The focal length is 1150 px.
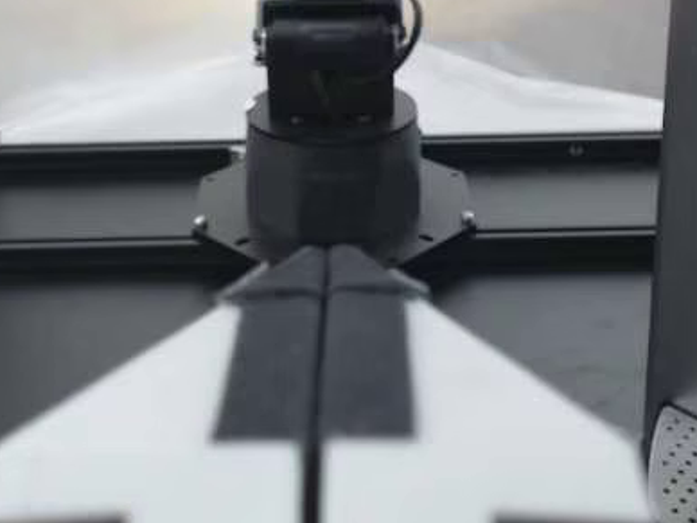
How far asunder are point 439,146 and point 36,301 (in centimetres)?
36.5

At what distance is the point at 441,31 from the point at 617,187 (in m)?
0.349

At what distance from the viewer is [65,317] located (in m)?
0.750

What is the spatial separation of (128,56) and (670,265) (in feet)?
2.276

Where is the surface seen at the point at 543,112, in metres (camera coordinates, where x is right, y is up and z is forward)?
(0.180, 0.138, 1.066)

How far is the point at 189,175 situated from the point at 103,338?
254mm

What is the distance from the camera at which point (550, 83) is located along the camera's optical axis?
1.137 m

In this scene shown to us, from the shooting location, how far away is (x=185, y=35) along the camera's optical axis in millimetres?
1134

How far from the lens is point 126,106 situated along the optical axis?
1.078m

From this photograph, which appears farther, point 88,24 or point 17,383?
point 88,24

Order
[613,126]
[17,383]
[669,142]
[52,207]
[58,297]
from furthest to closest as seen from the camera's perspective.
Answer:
[613,126], [52,207], [58,297], [17,383], [669,142]

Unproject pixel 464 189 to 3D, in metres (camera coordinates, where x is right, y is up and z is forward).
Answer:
(0.086, 0.054, 0.861)

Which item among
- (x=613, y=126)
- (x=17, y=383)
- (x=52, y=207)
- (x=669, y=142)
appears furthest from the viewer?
(x=613, y=126)

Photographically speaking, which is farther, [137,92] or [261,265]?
[137,92]

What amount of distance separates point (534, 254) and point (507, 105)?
30.2 cm

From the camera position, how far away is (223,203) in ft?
2.750

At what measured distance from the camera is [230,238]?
2.589ft

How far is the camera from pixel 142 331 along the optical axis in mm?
732

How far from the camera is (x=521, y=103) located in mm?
1085

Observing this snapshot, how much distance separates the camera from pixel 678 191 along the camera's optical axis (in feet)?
1.825

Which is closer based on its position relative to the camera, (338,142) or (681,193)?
(681,193)

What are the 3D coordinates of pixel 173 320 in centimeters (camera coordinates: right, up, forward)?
(-11.4, -3.9, 74.3)

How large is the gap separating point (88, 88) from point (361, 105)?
43.1 cm
